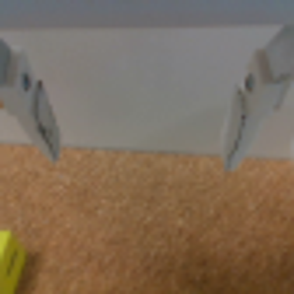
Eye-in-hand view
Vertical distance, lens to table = 256 mm.
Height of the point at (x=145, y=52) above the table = 99 mm.
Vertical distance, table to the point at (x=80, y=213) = 0 mm.
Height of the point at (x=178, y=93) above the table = 63 mm.
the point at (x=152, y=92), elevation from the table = 62 mm.
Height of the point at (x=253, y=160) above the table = 0 mm.
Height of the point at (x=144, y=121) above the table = 32 mm.
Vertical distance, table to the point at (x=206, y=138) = 17 mm.
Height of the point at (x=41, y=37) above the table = 108 mm.
